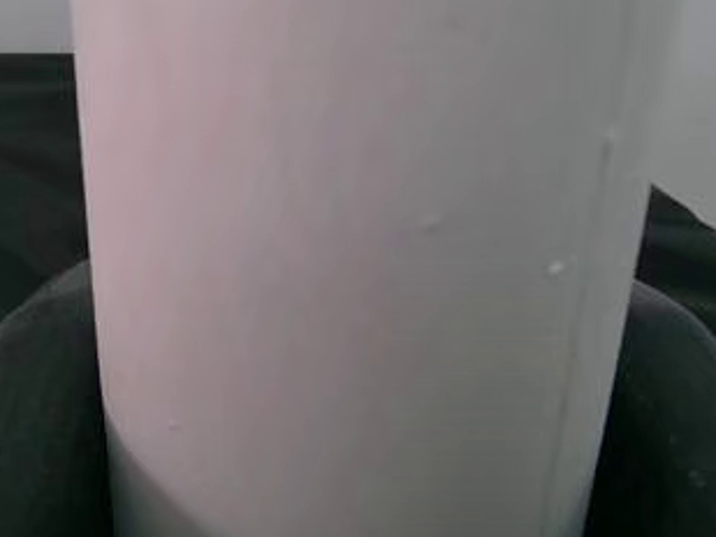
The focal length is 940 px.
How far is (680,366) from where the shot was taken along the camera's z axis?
0.069 metres

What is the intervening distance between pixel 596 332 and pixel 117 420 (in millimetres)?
32

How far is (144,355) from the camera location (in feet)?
0.196

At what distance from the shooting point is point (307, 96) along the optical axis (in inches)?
2.06

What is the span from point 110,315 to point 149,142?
0.51 inches

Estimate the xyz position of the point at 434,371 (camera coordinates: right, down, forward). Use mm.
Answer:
(4, 6, 57)

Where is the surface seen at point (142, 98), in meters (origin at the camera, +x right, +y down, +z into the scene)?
(-0.013, -0.010, 0.055)

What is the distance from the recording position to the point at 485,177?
54 mm

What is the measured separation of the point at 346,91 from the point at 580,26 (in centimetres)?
1.4

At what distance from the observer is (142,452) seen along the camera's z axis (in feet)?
0.205

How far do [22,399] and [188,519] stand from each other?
0.014 metres

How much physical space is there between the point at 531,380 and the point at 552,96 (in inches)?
0.68

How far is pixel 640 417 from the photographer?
6.5 cm

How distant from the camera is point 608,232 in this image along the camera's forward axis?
6.0 centimetres

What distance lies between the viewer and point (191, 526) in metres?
0.063

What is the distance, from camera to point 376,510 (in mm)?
60

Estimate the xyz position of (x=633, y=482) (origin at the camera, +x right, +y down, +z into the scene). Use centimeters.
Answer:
(1.7, 1.4, 6.4)
